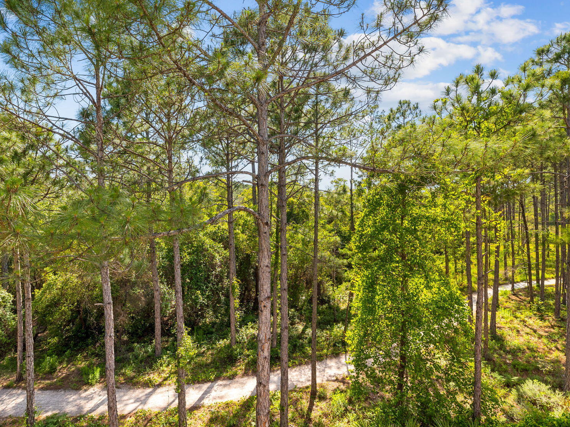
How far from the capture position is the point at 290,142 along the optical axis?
8463 mm

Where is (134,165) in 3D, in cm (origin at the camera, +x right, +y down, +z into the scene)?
(-371, -119, 735)

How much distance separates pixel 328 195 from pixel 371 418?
731 centimetres

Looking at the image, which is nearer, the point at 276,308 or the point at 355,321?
the point at 355,321

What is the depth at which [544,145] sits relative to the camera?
7.28 meters

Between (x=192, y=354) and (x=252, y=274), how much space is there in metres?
9.69

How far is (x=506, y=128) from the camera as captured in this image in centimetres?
733

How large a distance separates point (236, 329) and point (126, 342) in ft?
15.5

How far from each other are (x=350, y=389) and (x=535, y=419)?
3621mm

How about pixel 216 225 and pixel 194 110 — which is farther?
pixel 216 225

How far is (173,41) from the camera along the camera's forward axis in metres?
3.87

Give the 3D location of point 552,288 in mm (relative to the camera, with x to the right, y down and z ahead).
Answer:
(16157, 4496, 20197)

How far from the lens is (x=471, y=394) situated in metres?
7.55

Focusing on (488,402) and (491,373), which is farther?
(491,373)

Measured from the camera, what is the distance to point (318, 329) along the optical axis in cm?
1485

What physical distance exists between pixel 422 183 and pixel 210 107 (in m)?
4.38

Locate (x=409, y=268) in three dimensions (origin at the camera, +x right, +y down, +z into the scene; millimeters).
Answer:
(2867, 1277, 7486)

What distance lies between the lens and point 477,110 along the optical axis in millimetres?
7733

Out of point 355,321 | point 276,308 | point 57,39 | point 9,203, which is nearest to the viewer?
point 9,203

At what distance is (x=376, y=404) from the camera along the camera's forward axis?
7.95m

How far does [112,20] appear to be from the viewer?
12.2 ft

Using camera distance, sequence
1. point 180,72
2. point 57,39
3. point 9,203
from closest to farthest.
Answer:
point 9,203 < point 180,72 < point 57,39

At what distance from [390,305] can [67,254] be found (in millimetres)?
6542
